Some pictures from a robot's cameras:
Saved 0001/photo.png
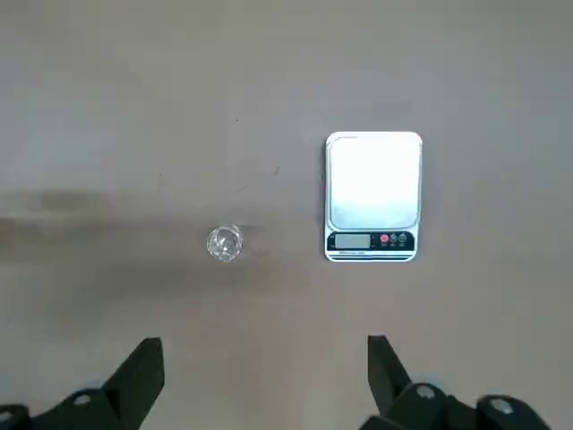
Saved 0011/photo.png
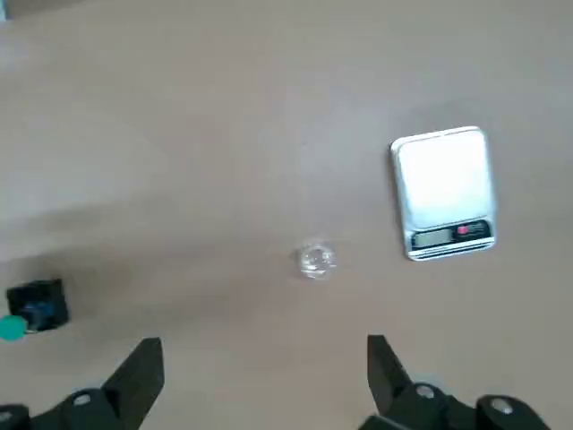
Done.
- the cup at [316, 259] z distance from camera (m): 0.584
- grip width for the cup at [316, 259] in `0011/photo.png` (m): 0.062
